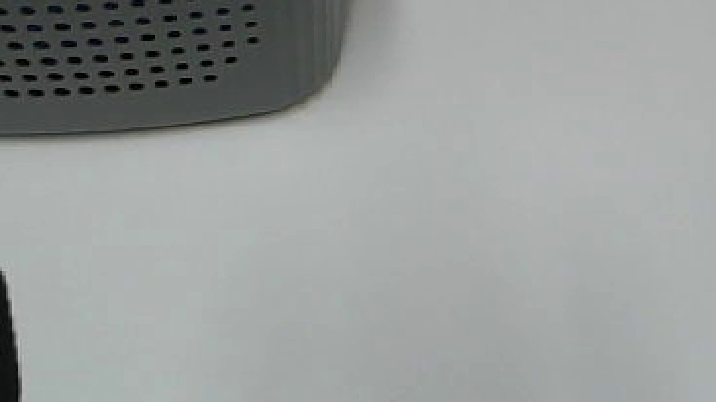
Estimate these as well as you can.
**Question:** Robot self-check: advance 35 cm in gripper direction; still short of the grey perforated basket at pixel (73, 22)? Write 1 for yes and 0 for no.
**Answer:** 0

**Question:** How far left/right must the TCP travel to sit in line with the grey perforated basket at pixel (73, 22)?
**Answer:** Left 12.4 cm.

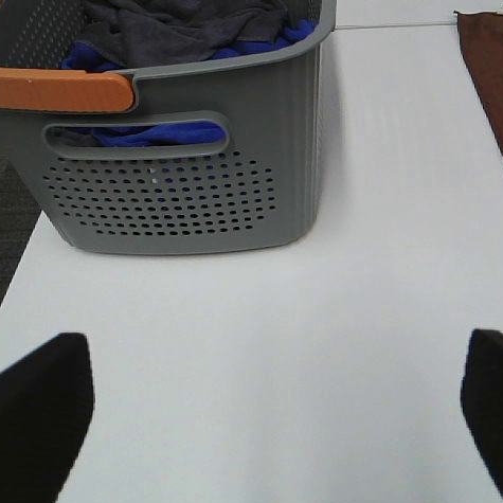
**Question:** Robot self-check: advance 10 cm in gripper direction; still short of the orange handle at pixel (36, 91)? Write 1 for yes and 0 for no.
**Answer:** 1

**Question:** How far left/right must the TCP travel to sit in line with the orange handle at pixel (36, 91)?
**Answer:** Left 13.8 cm.

